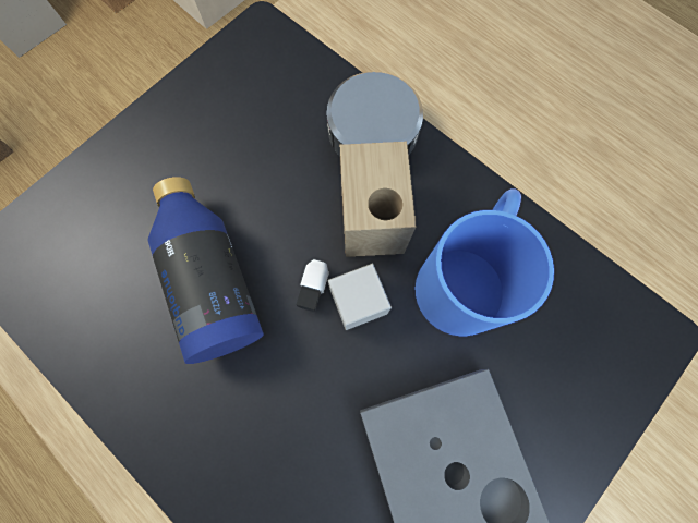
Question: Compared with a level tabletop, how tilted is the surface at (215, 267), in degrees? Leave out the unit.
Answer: 36

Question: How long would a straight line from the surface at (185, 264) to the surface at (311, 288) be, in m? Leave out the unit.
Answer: 0.10

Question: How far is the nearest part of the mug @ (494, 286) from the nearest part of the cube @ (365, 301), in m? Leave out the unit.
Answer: 0.03

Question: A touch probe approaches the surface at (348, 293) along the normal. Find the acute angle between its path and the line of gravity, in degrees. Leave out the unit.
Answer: 0

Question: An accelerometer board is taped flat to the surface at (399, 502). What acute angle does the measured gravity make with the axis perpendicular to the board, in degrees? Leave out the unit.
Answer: 0

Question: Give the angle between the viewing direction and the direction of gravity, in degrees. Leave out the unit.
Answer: 15

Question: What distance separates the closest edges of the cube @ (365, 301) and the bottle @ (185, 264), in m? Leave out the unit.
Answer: 0.06

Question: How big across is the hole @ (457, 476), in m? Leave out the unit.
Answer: 0.02

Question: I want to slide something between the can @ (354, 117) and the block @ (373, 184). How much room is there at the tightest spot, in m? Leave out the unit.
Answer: 0.01

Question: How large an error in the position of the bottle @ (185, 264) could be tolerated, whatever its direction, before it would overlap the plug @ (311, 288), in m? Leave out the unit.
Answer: 0.03

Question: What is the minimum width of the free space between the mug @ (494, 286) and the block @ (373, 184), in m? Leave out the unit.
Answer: 0.02

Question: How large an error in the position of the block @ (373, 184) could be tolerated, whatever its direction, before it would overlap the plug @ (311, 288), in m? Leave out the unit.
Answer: 0.02

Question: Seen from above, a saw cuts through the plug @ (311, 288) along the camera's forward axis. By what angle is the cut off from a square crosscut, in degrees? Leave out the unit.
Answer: 75

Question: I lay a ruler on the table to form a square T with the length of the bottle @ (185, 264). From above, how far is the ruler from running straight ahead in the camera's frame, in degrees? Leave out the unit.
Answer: 67

